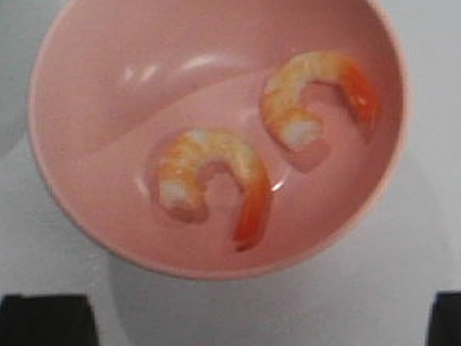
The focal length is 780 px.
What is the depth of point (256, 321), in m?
0.30
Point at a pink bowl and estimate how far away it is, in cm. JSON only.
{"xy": [166, 48], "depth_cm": 32.2}
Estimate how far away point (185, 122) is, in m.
0.32
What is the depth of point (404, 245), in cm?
31.0
